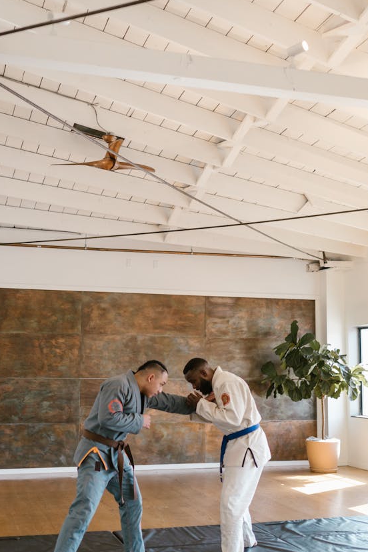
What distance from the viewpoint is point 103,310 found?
9.24 m

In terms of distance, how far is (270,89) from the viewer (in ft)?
12.6

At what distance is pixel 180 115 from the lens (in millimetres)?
5725

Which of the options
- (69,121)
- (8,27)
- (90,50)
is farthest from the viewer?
(69,121)

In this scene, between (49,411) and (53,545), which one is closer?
(53,545)

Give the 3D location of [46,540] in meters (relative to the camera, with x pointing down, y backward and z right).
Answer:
(2.15, -5.26, -1.12)

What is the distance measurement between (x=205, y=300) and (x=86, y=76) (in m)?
5.11

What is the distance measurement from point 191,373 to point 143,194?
3.11 meters

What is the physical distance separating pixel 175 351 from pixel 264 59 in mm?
5270

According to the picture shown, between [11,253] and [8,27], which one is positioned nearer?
[8,27]

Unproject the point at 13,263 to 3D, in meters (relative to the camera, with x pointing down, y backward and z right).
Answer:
(-0.18, -8.93, -2.34)

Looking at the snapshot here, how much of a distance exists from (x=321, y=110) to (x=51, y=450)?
566cm

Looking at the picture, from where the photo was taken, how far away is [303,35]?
15.3 ft

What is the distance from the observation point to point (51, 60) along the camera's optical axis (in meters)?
3.45

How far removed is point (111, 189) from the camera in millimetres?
7240

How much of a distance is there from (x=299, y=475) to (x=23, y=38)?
741cm

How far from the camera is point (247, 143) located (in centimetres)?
610

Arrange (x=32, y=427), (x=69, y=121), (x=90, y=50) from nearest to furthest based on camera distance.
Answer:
(x=90, y=50), (x=69, y=121), (x=32, y=427)

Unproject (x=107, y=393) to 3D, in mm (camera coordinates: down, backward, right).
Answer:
(783, -4366, -516)

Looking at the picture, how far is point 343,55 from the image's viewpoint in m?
4.62

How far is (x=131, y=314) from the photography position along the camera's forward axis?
9.36 m

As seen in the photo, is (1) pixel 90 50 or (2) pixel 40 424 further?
(2) pixel 40 424

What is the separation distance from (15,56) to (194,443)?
7116mm
